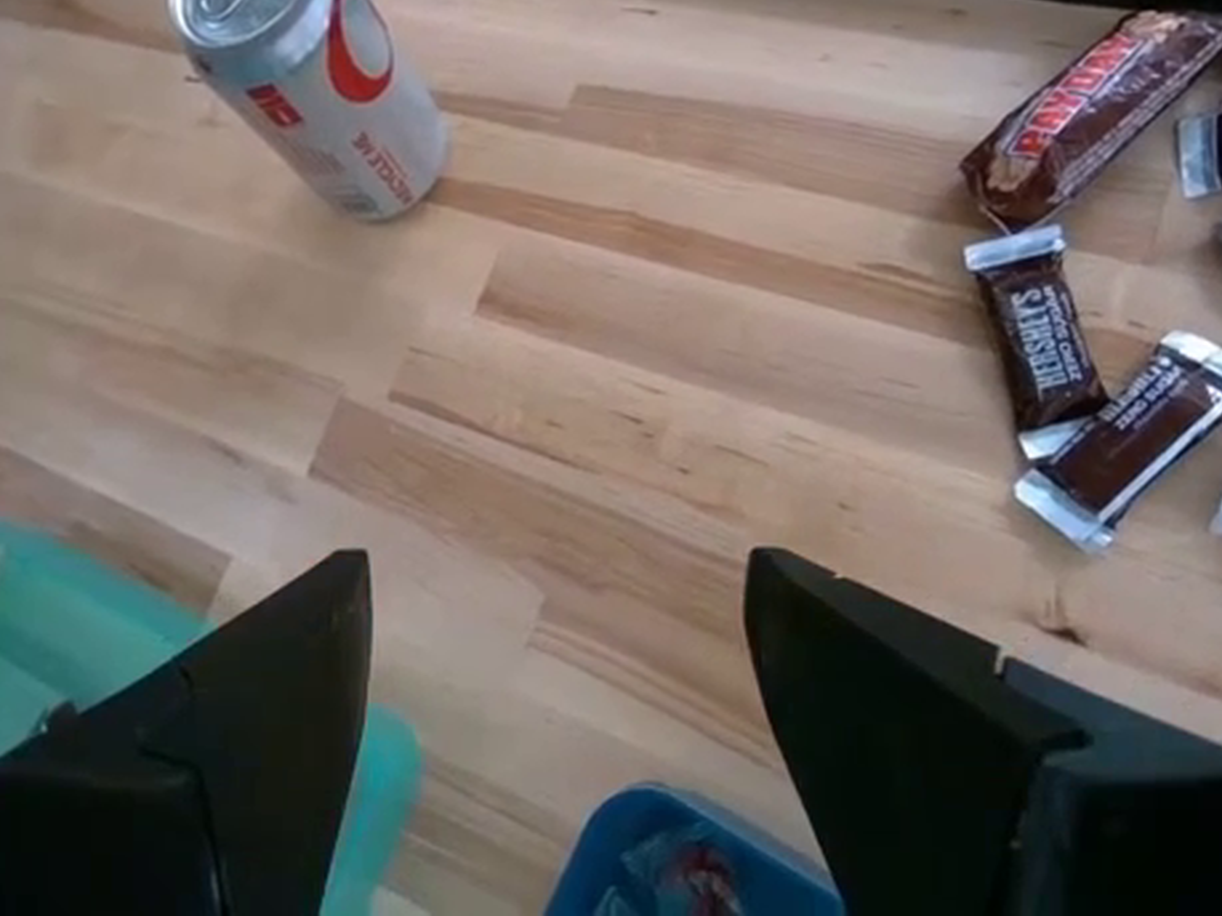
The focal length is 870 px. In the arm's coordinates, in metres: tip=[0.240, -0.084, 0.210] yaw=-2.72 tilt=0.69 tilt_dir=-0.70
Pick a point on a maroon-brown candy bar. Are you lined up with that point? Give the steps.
Maroon-brown candy bar: pixel (1055, 142)
Where the gripper would land if lowered straight down: (725, 629)
Error right in the picture: about 0.121 m
Error up in the picture: about 0.160 m
Picture right, in the arm's axes = (cos(yaw), sin(yaw)) = (cos(-2.72), sin(-2.72)) = (-0.912, -0.409)
Picture up, in the arm's axes = (-sin(yaw), cos(yaw)) = (0.409, -0.912)
Move = error right * picture right + error up * picture up = 0.121 * (-0.912, -0.409) + 0.160 * (0.409, -0.912) = (-0.045, -0.195) m
Target = tip + move = (0.240, -0.084) + (-0.045, -0.195) = (0.195, -0.279) m
Length of the move = sqrt((-0.045)^2 + (-0.195)^2) = 0.200 m
Lined up (within 0.02 m)? 0.200 >= 0.02, so no
